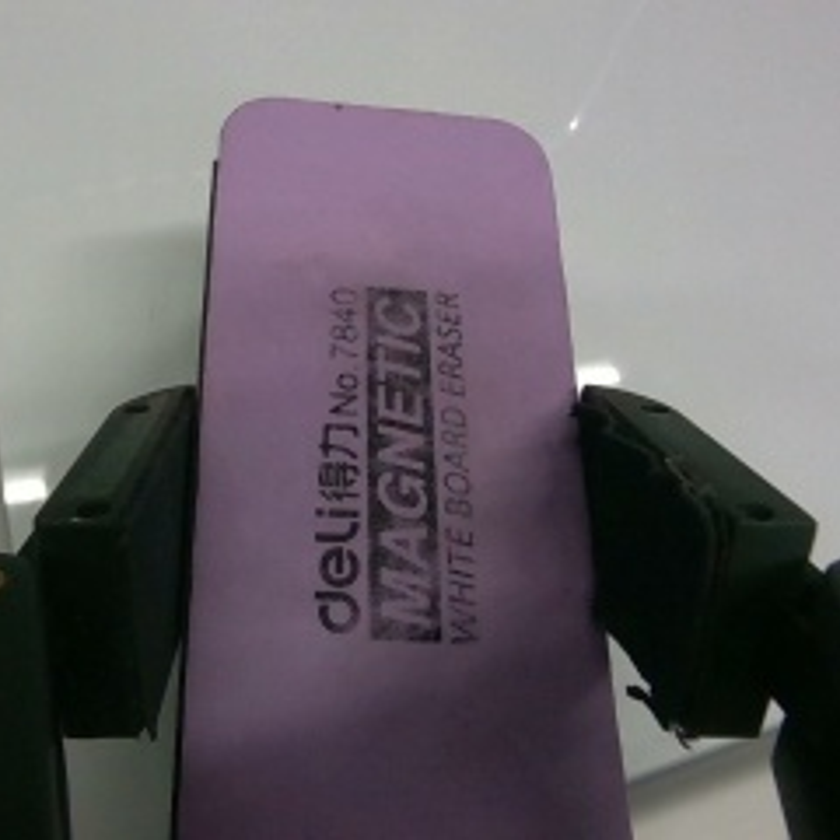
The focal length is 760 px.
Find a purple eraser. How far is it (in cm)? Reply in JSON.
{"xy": [400, 705], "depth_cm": 7.7}
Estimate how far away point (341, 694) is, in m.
0.08
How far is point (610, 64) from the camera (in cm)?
19.7
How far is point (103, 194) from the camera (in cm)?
16.4
